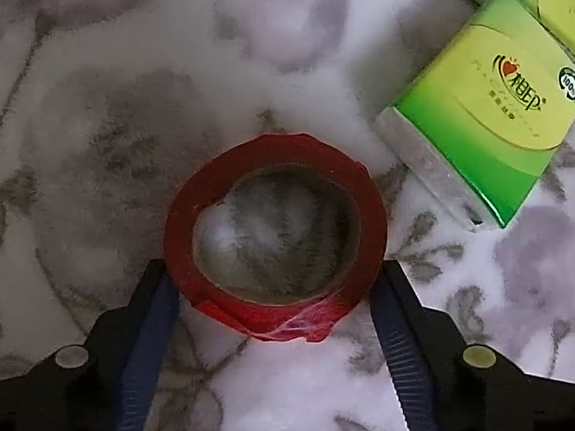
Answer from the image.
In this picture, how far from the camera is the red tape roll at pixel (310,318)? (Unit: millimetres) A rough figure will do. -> approx. 108 millimeters
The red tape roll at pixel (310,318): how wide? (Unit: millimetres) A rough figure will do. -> approx. 54 millimeters
